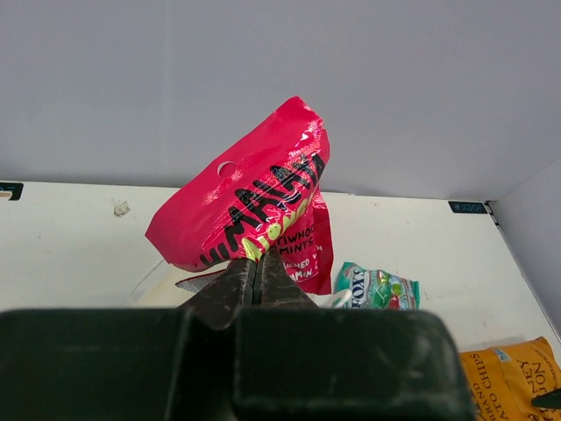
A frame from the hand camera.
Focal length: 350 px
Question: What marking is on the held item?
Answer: It has large black lettering with some yellow-green lettering beside it.

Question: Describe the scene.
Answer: A dark gripper is holding up a crumpled pinkish-red packet above a white surface. A green packet lies behind it, and an orange packet is at the right edge. Plain grey walls enclose the area.

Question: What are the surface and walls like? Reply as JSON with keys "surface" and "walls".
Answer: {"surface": "white and flat", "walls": "plain grey"}

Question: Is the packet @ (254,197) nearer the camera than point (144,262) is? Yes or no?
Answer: Yes

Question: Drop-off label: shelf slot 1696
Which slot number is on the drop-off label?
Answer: The drop-off label gives shelf slot 1696.

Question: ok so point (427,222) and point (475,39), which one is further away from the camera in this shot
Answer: Point (427,222)

